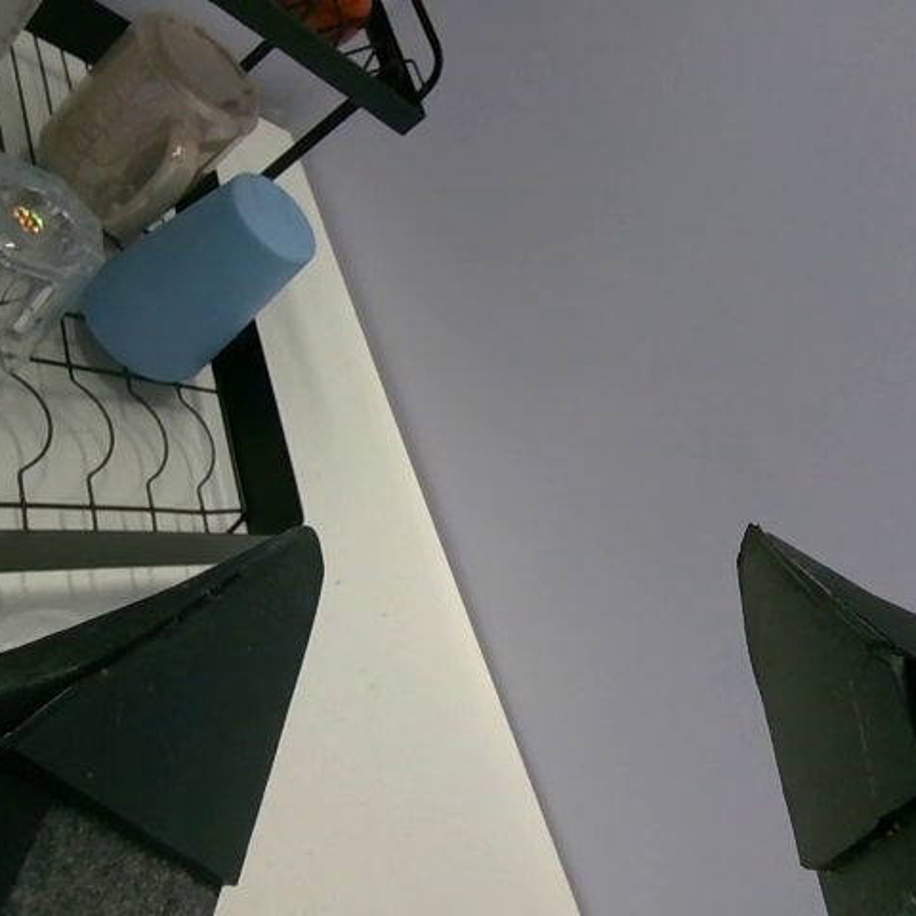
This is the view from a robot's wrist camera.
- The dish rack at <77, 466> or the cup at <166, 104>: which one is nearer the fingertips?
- The dish rack
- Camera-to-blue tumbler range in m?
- ~0.44 meters
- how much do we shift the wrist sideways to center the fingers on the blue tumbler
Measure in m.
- Left 0.22 meters
